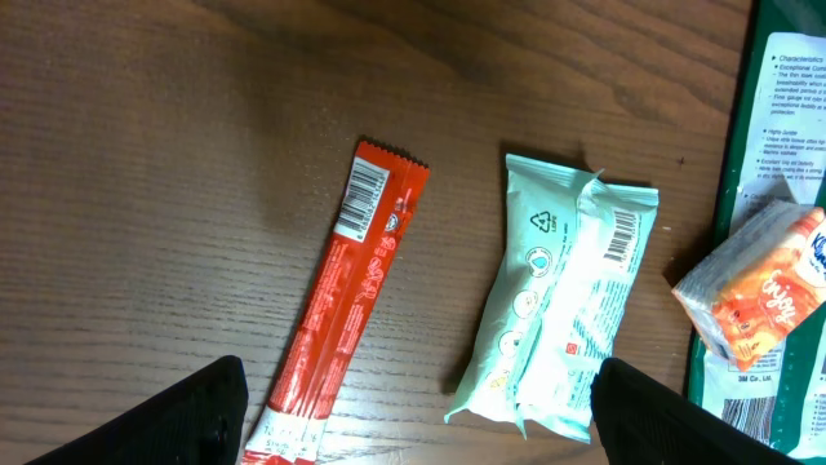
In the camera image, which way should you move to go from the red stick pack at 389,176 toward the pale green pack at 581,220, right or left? right
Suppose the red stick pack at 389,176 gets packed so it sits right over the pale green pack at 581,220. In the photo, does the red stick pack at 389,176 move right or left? right
